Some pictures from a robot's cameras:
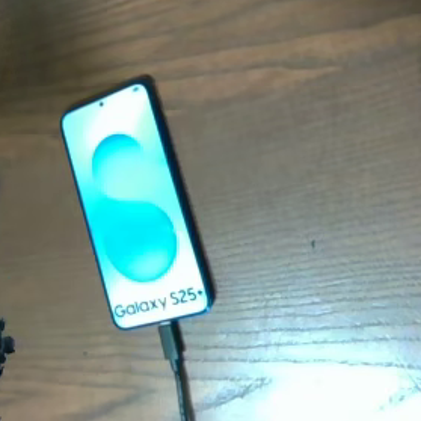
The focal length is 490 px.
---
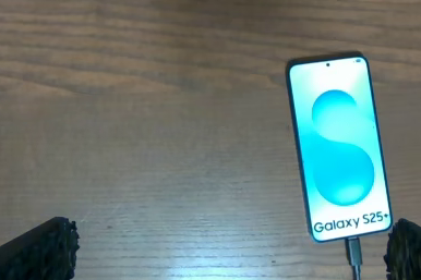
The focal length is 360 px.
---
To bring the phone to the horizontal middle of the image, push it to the left.
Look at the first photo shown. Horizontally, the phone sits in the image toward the left.
